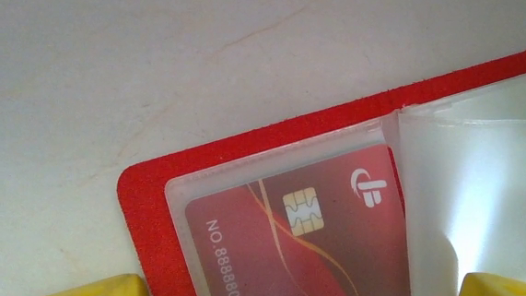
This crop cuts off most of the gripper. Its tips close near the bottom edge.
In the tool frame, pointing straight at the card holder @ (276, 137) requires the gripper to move up.
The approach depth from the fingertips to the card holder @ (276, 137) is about 2.1 cm.
